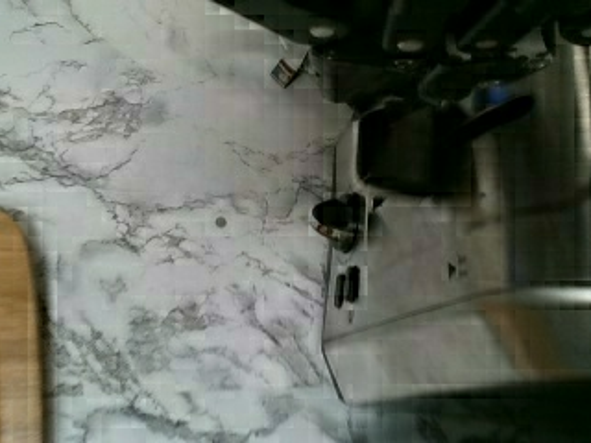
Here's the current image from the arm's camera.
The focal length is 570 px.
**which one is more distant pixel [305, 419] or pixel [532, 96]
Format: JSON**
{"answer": "pixel [305, 419]"}

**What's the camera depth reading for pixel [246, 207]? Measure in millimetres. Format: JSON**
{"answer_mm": 315}

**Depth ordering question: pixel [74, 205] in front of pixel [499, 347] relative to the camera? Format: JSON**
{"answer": false}

